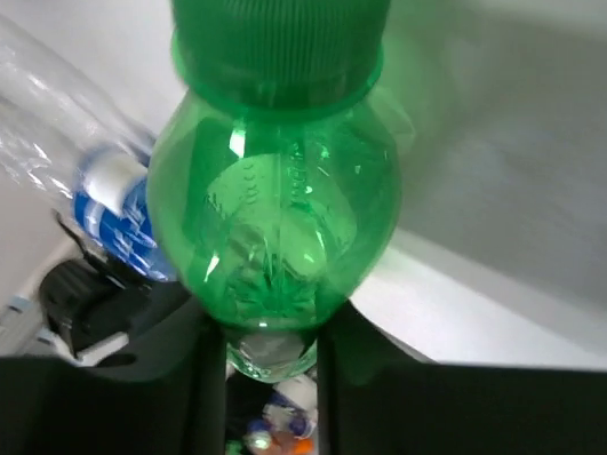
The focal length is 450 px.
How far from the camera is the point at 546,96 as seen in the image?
0.246 feet

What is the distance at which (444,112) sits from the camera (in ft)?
0.305

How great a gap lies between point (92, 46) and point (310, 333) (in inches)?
6.18

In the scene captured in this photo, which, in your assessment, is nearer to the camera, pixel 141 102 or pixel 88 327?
pixel 141 102

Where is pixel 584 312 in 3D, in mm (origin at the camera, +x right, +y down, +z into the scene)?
(78, 24, 125)

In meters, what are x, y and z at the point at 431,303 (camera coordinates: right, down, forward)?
(0.055, 0.033, 0.195)

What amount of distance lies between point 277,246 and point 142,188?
6.88 inches

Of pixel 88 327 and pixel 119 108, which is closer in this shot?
pixel 119 108

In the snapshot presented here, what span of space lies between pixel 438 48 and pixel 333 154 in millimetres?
28

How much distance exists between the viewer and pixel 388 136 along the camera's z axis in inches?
4.23

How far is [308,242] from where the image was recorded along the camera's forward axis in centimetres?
9.7

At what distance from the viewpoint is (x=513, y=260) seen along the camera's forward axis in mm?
124

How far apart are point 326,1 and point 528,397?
5.9cm

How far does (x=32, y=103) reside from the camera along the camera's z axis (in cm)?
24.4

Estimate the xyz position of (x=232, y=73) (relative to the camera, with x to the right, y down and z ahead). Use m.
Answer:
(-0.012, -0.026, 0.074)

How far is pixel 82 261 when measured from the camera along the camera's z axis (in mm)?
444

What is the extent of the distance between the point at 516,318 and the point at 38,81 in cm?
26.1

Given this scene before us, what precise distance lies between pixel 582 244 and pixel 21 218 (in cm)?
80.3

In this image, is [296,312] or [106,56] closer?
[296,312]

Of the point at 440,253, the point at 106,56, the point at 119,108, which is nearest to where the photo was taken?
the point at 440,253

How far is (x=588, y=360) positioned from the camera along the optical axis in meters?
0.148

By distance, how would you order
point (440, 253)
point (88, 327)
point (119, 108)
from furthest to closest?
point (88, 327) → point (119, 108) → point (440, 253)

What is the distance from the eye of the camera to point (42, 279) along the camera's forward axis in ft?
1.443
